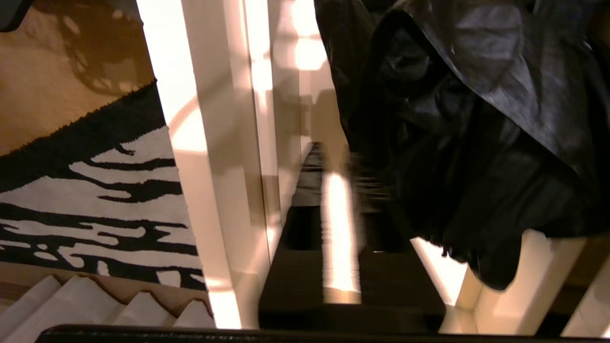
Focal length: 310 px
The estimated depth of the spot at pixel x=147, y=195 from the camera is 73.8 cm.
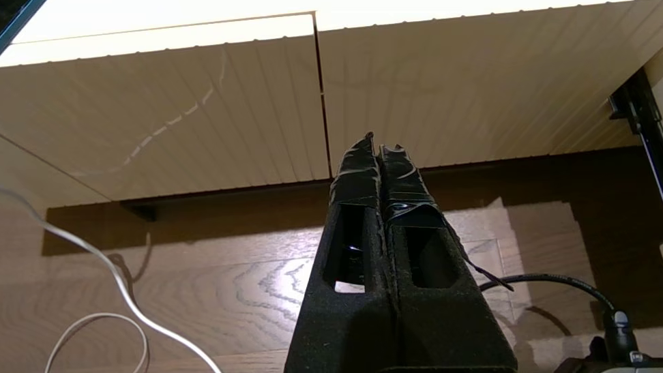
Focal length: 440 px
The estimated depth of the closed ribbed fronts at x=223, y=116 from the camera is 45.6 cm.
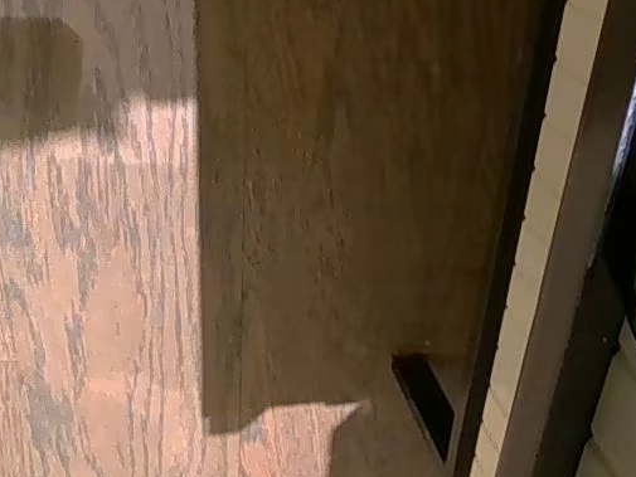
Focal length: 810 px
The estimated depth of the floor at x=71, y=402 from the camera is 47.0 cm.
